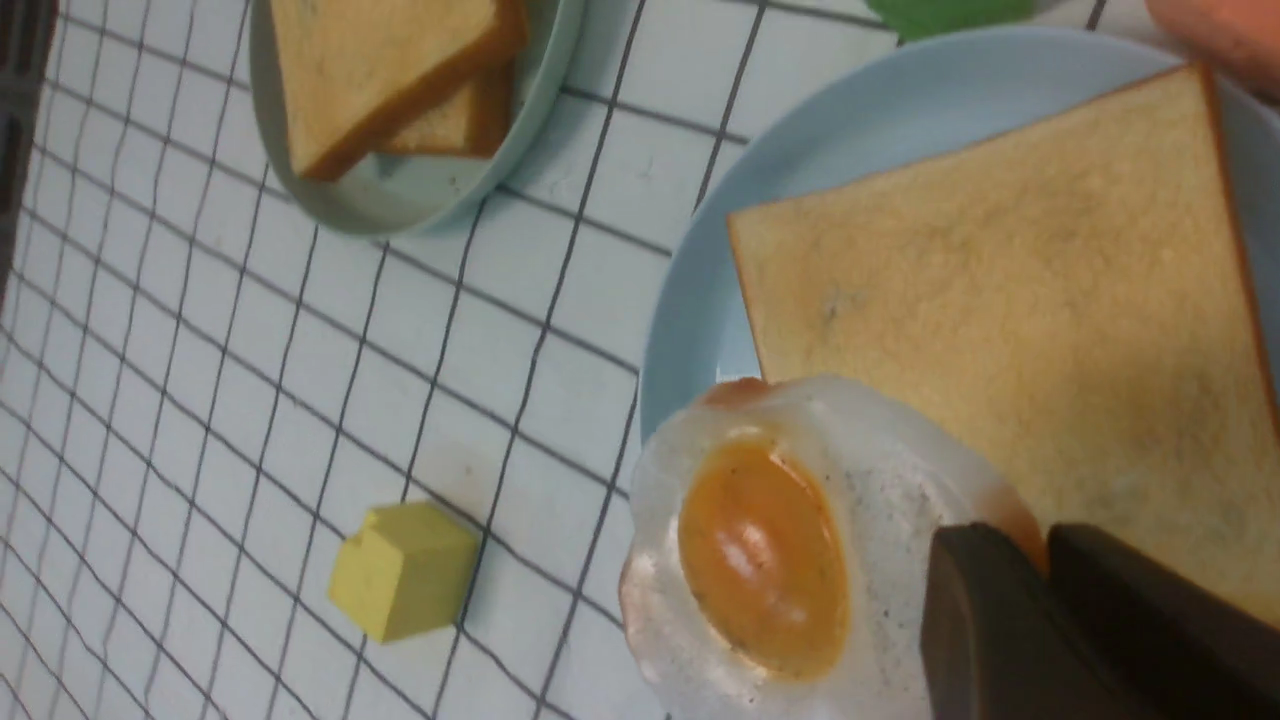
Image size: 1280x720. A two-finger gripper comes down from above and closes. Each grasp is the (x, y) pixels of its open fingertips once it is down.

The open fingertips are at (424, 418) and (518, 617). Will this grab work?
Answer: No

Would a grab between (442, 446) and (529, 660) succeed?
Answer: No

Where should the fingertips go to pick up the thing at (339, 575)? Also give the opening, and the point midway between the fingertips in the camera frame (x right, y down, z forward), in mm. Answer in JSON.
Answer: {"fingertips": [[376, 500], [480, 607]], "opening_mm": 71, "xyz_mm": [-91, 68, 355]}

